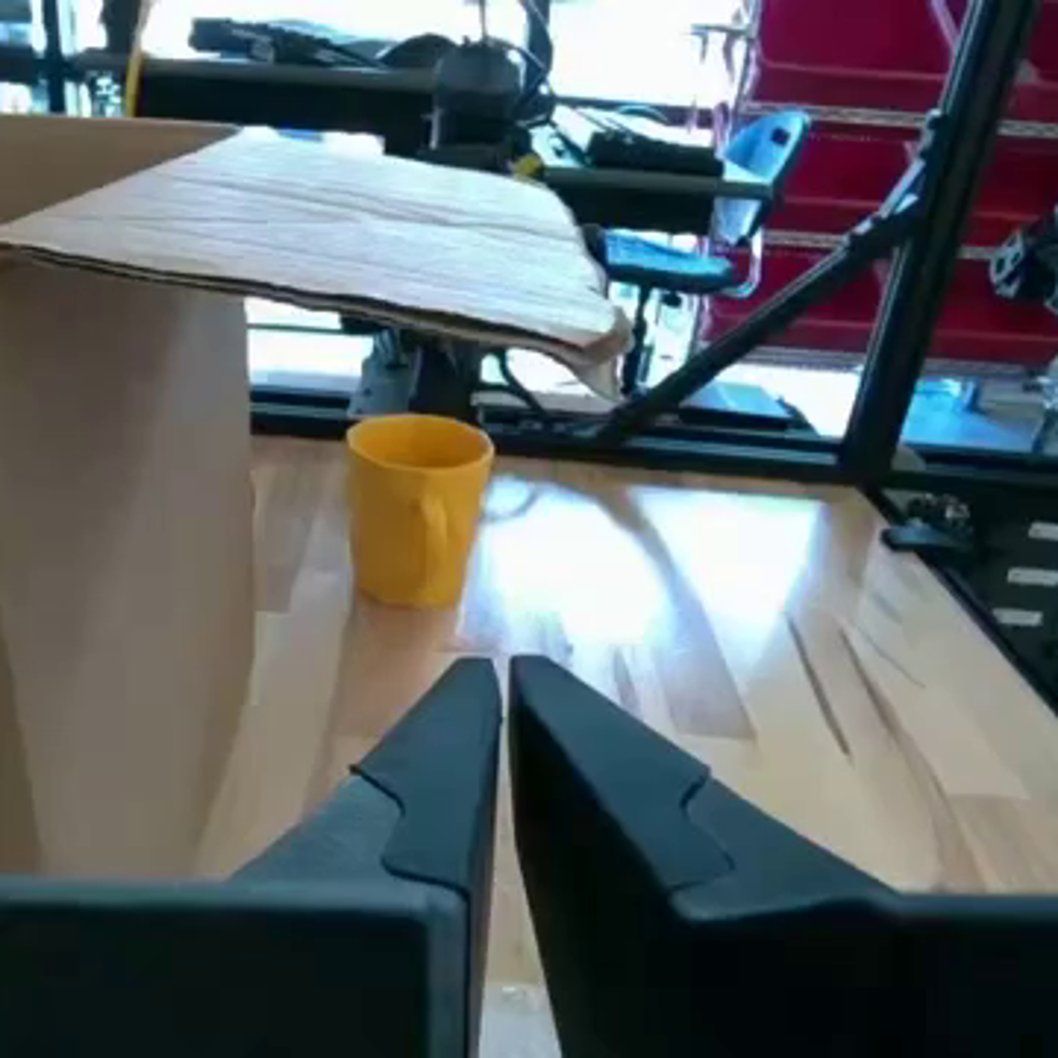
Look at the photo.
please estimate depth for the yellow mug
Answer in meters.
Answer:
0.55 metres.
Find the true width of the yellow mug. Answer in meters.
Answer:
0.07 metres.
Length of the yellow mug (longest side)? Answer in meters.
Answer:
0.11 metres.
